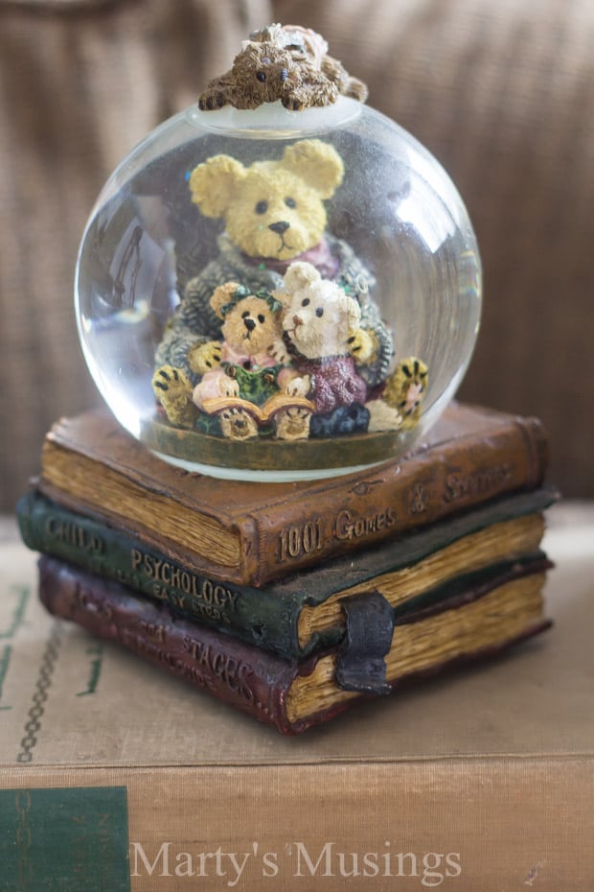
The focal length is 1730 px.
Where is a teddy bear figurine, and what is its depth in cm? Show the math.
Location: (265, 254)
Opposite edges: (171, 419), (329, 143)
Apparent size = √((329 - 171)² + (419 - 143)²) = 318 px
Real size ≈ 7.3 cm
Depth = focal length × real size / apparent size = 1730 × 7.3 / 318 = 39.7 cm
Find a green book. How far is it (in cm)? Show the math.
Location: (305, 592)
Opposite edges: (29, 546), (538, 550)
Apparent size = √((538 - 29)² + (550 - 546)²) = 509 px
Real size ≈ 12.0 cm
Depth = focal length × real size / apparent size = 1730 × 12.0 / 509 = 40.8 cm
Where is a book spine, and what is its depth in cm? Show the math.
Location: (398, 498)
Opposite edges: (260, 550), (544, 443)
Apparent size = √((544 - 260)² + (550 - 443)²) = 303 px
Real size ≈ 7.1 cm
Depth = focal length × real size / apparent size = 1730 × 7.1 / 303 = 40.5 cm
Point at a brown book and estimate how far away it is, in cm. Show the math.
Location: (296, 507)
Opposite edges: (51, 496), (541, 477)
Apparent size = √((541 - 51)² + (496 - 477)²) = 490 px
Real size ≈ 11.5 cm
Depth = focal length × real size / apparent size = 1730 × 11.5 / 490 = 40.6 cm
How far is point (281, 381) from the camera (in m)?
0.391
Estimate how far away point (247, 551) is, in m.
0.379
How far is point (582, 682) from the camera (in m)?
0.418
